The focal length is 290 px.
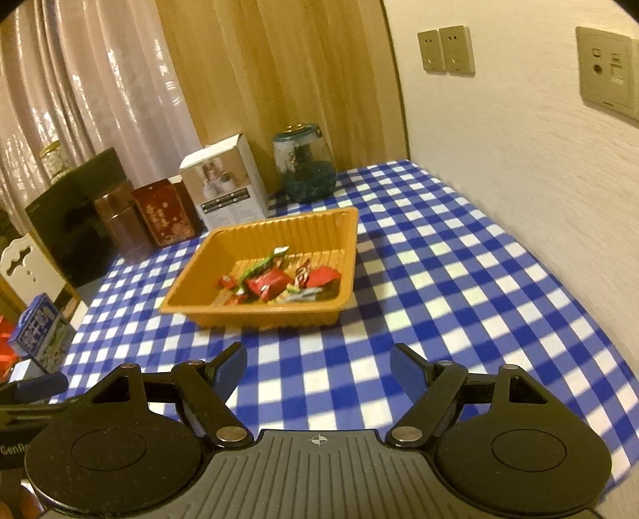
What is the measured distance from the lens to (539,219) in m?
0.34

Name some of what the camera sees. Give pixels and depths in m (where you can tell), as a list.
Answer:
- blue carton (39, 331)
- orange plastic tray (207, 255): 0.493 m

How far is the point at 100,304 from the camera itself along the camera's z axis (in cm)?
54.9

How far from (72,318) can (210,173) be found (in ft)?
4.08

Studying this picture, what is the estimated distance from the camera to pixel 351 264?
1.169ft

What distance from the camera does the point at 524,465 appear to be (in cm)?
3.9

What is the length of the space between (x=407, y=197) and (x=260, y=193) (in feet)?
1.05

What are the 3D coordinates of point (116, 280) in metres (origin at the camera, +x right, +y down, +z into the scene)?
(-0.499, 0.010, 0.616)

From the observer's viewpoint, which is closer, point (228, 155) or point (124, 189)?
point (228, 155)

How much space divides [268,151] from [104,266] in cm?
70.0

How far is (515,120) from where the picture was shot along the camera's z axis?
0.31m

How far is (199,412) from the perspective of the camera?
65 mm

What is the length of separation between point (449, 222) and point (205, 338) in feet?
1.46

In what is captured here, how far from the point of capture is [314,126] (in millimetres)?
582

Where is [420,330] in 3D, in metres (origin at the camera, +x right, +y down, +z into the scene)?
(0.120, 0.064, 0.336)

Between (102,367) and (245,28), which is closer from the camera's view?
(102,367)

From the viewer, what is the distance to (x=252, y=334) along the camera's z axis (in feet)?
1.30

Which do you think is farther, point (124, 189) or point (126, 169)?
point (126, 169)
